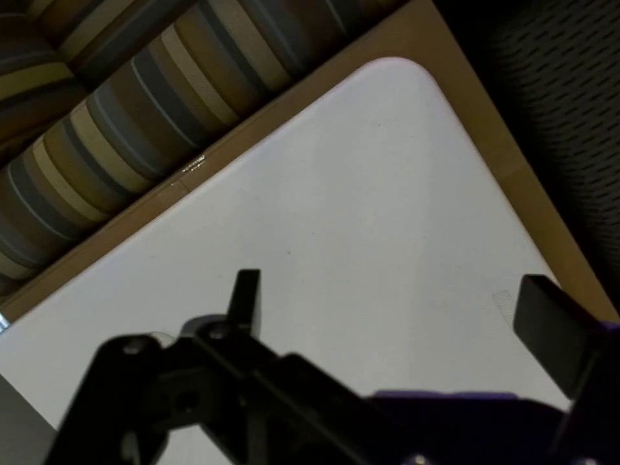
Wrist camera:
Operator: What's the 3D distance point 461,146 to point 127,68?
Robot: Roughly 36.7 cm.
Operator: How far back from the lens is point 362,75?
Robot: Around 43.8 cm.
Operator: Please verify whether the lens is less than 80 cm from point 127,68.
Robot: Yes.
